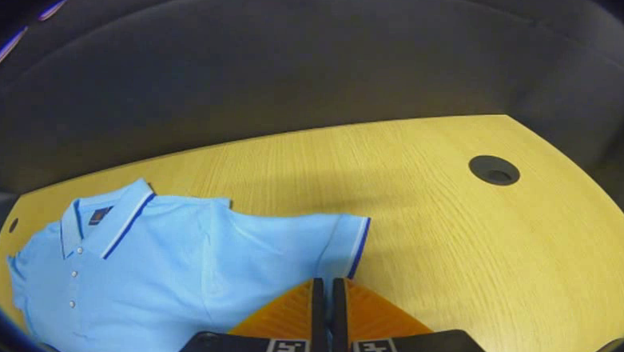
Input: How far does the spot at <506, 140> lie from the point of view of this shot?
Output: Maybe 24 cm.
Input: Is the spot at <502, 232> less than 7 cm away from where the picture was taken? Return a boolean.
Output: false
Input: Is the spot at <145, 249> nearer the camera than the spot at <445, 81> is? Return a boolean.
Output: true
Input: Now find how far the spot at <363, 163> is from the spot at <145, 249>.
Output: I'd say 24 cm.
Input: What's the as-the-crow-flies distance from the spot at <445, 81> to the spot at <411, 161>?
Output: About 15 cm.
Input: Can you tell how far the spot at <411, 161> is from the camera?
Output: Roughly 23 cm.
